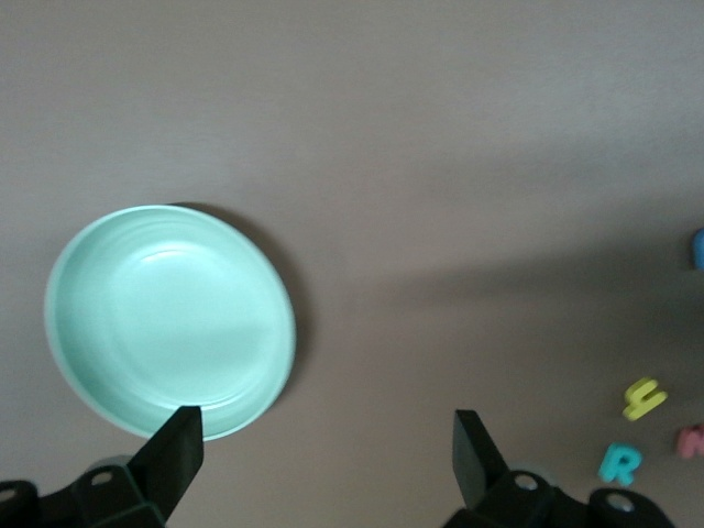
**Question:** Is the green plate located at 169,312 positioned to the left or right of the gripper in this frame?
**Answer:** Easy: left.

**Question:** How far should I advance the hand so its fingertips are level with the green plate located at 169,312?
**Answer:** 7.6 in from the fingertips.

